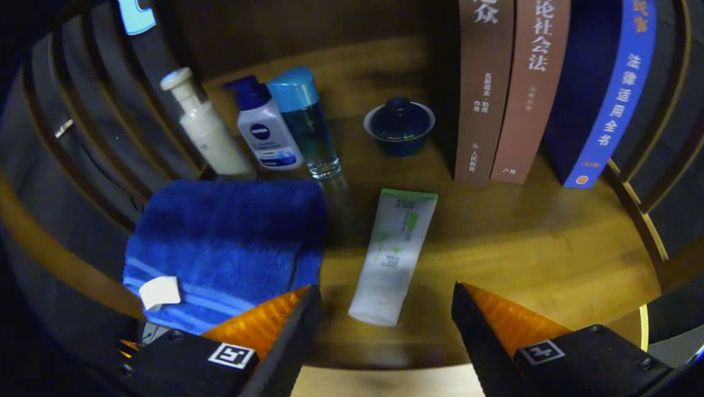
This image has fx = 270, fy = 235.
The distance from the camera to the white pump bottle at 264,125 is 26.5 cm.
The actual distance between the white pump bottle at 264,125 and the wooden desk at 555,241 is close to 31.6 cm.
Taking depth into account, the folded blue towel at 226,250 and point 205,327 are 7.7 cm apart.
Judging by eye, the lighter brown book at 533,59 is 13.0 cm from the camera.
